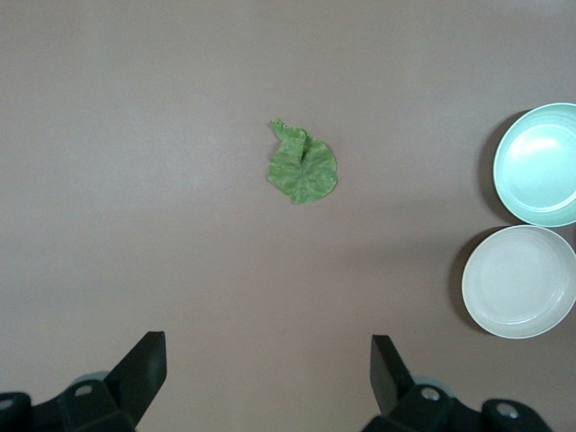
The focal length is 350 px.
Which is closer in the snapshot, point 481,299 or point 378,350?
point 378,350

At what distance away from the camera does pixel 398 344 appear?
24.46 inches

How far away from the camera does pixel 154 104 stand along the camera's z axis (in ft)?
1.882

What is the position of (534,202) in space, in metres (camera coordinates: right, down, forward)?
(0.407, -0.030, 0.578)

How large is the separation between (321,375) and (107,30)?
2.266ft

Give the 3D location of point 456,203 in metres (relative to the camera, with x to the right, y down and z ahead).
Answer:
(0.282, -0.027, 0.590)

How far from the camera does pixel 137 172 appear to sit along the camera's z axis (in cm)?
58.8

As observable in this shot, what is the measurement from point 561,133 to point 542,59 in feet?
0.404

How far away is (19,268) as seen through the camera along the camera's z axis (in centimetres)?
61.0

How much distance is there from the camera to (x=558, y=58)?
55.9 centimetres

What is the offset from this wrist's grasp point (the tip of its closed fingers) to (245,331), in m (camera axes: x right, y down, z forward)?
(-0.071, 0.137, 0.456)

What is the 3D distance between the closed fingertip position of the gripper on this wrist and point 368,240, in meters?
0.458

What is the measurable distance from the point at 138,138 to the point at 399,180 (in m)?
0.443

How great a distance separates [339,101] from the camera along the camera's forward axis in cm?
57.1

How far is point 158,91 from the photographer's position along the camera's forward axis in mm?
571

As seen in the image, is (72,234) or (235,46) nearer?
(235,46)

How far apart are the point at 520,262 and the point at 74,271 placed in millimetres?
776

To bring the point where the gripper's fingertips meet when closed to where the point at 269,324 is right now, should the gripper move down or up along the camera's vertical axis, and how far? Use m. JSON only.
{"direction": "down", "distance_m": 0.123}

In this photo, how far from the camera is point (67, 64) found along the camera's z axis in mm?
567

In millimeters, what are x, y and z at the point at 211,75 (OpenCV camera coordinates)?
(-130, -236, 567)

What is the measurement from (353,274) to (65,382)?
562mm

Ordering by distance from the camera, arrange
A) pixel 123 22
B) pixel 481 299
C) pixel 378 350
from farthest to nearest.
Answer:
pixel 481 299 > pixel 123 22 > pixel 378 350

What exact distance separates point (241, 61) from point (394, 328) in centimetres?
52.5

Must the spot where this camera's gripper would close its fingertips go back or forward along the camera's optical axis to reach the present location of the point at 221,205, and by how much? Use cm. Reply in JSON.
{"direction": "forward", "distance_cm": 43.0}

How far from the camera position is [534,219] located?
0.571 meters

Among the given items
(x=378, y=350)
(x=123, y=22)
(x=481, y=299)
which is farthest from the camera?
(x=481, y=299)

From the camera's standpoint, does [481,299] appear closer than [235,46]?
No
